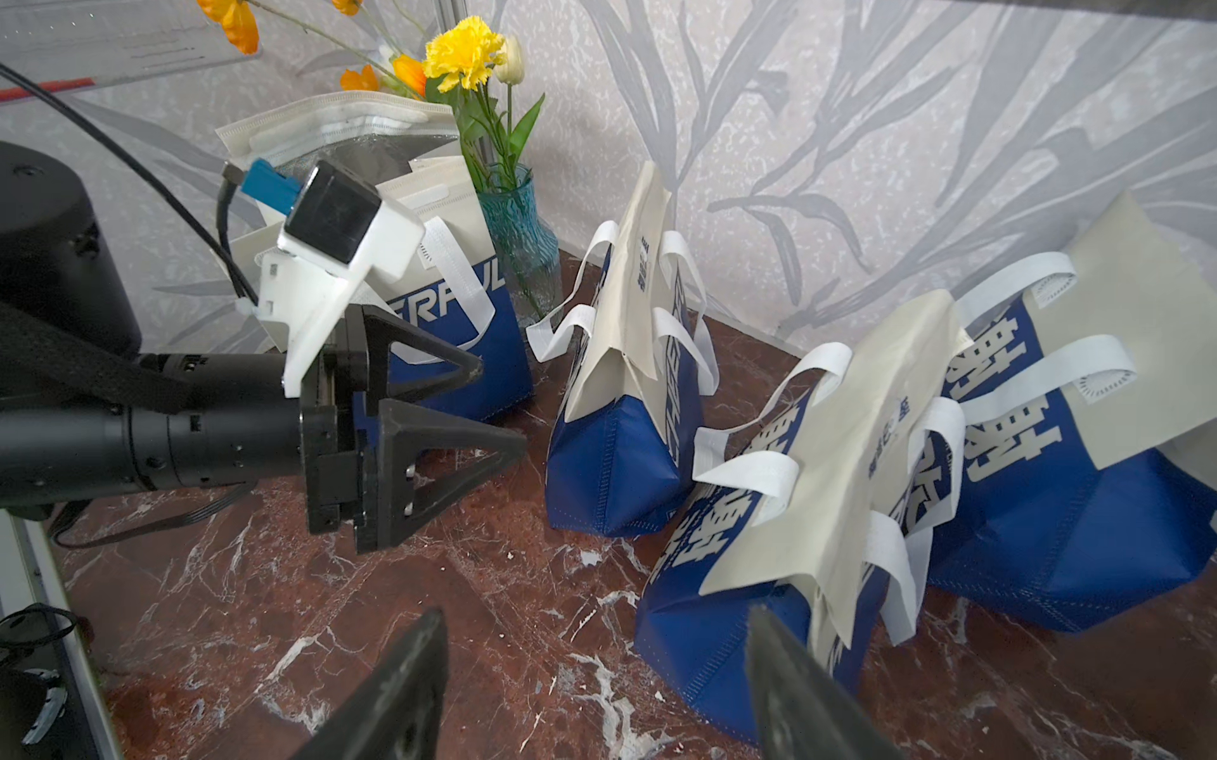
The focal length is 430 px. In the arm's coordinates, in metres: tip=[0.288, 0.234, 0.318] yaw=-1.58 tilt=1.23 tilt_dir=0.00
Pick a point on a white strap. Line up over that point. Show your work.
White strap: at (1092, 362)
Going straight down, the gripper lands: below the image
Offset right in the image ≈ 0.299 m
Offset up in the image ≈ 0.161 m
Image right, in the arm's axes = (cos(yaw), sin(yaw)) = (cos(-1.58), sin(-1.58)) = (-0.009, -1.000)
Image up, in the arm's axes = (-sin(yaw), cos(yaw)) = (1.000, -0.009)
Move = offset right * image right + offset up * image up = 0.299 * (-0.009, -1.000) + 0.161 * (1.000, -0.009) = (0.158, -0.300) m
Goal = tip + move = (0.288, 0.234) + (0.158, -0.300) = (0.446, -0.066) m
Length of the move = sqrt(0.158^2 + (-0.300)^2) = 0.339 m
Already lined up (within 0.02 m)? 0.339 >= 0.02, so no
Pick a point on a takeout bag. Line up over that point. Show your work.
Takeout bag: at (378, 133)
Going straight down, the gripper lands: below the image
Offset right in the image ≈ -0.199 m
Offset up in the image ≈ 0.385 m
Image right, in the arm's axes = (cos(yaw), sin(yaw)) = (cos(-1.58), sin(-1.58)) = (-0.009, -1.000)
Image up, in the arm's axes = (-sin(yaw), cos(yaw)) = (1.000, -0.009)
Move = offset right * image right + offset up * image up = -0.199 * (-0.009, -1.000) + 0.385 * (1.000, -0.009) = (0.387, 0.196) m
Goal = tip + move = (0.288, 0.234) + (0.387, 0.196) = (0.675, 0.430) m
Length of the move = sqrt(0.387^2 + 0.196^2) = 0.434 m
Already lined up (within 0.02 m)? 0.434 >= 0.02, so no
